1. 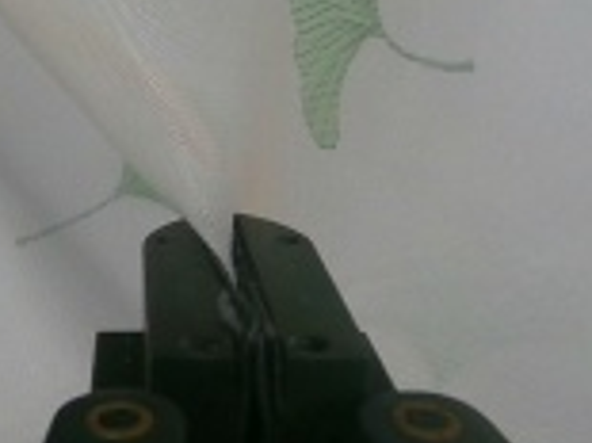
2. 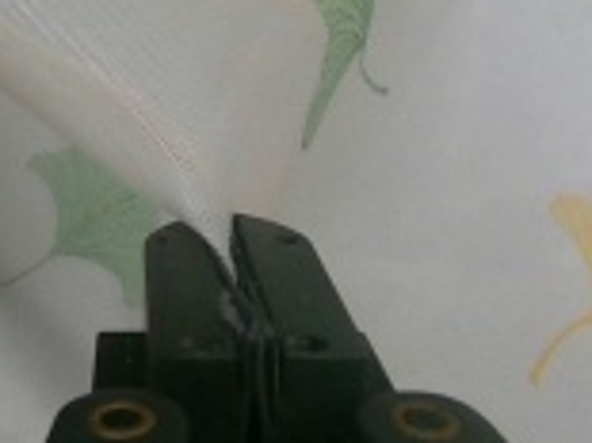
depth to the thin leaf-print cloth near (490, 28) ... 10.3 in
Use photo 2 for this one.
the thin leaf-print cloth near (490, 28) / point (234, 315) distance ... 7.6 in
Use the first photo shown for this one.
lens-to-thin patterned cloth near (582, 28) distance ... 9.0 in
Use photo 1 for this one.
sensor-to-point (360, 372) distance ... 3.2 in
